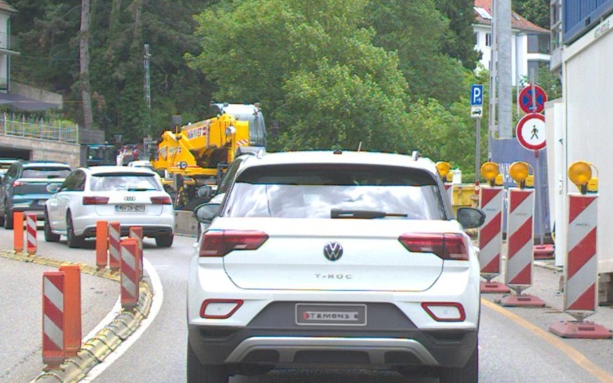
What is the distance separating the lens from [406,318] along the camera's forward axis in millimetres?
13027

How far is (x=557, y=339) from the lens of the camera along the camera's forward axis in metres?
20.1

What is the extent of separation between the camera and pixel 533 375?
16693 millimetres

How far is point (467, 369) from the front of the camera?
13.0 meters

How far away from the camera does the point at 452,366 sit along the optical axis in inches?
518

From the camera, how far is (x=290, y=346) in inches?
513

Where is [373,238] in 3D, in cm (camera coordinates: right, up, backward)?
(38, -26, -1315)

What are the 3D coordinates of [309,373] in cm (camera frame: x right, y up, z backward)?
(2, -102, -1317)

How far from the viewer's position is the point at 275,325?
1312cm

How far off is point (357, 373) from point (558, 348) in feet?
21.1

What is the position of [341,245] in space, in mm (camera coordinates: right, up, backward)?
(198, -304, -13074)

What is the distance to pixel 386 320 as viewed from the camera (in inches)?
515

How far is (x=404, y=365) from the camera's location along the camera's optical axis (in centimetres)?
1312
